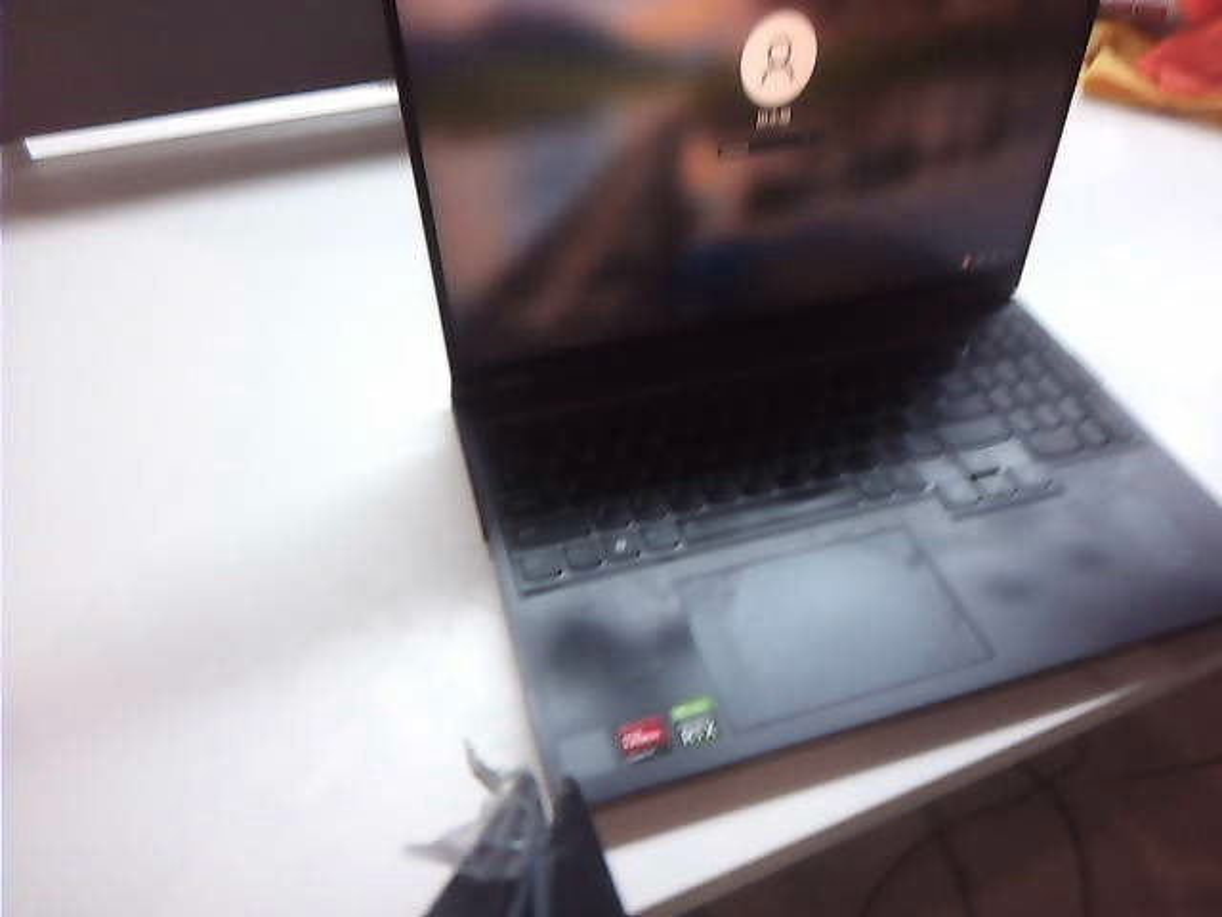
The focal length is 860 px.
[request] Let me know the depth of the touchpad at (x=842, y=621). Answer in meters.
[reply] Looks like 0.385 meters.
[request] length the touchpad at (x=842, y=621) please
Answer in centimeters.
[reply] Probably 11.9 centimeters.
